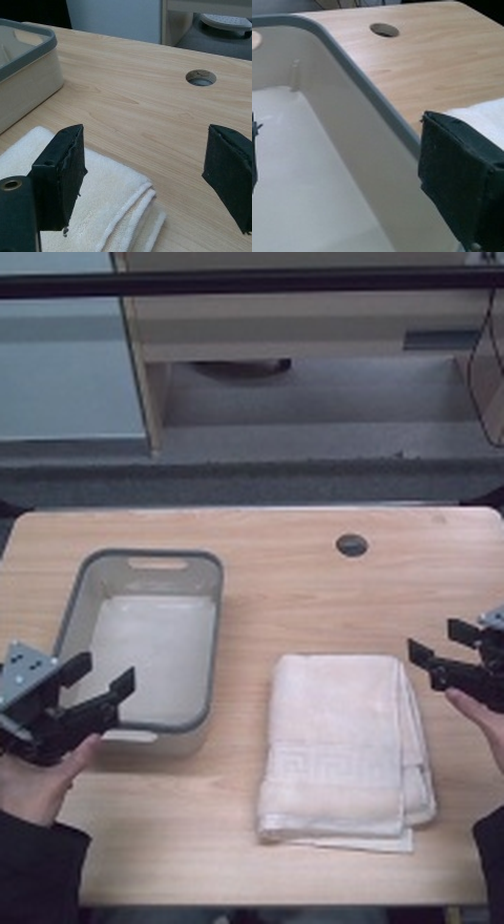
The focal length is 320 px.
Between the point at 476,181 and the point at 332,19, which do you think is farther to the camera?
the point at 332,19

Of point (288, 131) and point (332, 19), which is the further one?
point (332, 19)

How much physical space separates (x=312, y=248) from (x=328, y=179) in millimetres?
65

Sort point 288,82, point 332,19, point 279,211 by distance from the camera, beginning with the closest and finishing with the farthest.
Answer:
point 279,211 → point 288,82 → point 332,19

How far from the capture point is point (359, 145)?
0.28 m

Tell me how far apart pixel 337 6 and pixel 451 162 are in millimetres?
1847

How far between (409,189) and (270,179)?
118 mm

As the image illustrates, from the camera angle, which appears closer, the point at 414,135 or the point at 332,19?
the point at 414,135

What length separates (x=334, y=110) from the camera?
0.30m

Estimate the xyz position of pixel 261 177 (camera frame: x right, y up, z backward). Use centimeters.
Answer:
(-10.0, -4.5, -26.6)

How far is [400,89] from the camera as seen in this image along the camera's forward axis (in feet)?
1.39

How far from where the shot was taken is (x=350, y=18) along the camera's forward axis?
54.4 centimetres

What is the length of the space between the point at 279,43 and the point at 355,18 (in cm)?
25.5

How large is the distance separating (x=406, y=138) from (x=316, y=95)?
0.14 m

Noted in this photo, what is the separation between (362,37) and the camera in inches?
19.79

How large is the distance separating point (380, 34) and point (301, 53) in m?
0.22

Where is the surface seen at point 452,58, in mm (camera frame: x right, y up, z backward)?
(108, 102, -517)

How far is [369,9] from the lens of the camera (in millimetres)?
589

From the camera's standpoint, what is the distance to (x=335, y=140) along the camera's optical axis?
30.9 cm

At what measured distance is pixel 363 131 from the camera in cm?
26.6

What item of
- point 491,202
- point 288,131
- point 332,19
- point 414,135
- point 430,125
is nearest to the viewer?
point 491,202

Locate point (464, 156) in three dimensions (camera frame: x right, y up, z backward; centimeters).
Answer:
(2.0, -0.7, -8.5)

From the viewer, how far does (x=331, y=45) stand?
294 millimetres
